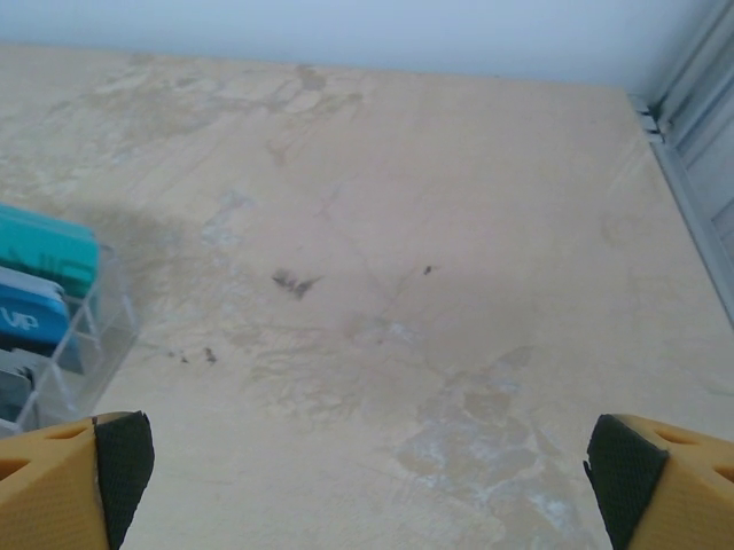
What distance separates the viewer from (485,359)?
0.30 metres

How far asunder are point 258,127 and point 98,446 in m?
0.38

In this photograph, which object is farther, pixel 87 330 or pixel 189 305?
pixel 189 305

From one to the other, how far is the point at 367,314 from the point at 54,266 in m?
0.19

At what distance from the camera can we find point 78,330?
0.24 m

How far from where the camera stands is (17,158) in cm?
37.7

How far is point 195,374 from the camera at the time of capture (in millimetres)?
283

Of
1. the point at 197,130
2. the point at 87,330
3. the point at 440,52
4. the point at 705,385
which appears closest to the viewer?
the point at 87,330

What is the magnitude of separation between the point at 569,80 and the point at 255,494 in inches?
20.94

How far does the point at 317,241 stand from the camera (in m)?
0.35

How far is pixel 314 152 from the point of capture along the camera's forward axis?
15.70 inches

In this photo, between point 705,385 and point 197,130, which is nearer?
point 705,385

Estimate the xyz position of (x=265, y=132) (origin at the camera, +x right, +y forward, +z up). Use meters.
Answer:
(-0.090, 0.411, 0.128)

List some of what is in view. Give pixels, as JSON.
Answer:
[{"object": "clear rack", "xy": [96, 334]}]

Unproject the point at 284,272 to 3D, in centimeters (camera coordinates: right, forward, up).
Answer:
(-5.8, 32.9, 0.0)

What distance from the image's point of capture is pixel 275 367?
289 millimetres

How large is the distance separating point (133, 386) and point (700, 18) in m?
0.61

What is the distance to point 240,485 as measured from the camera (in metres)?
0.25
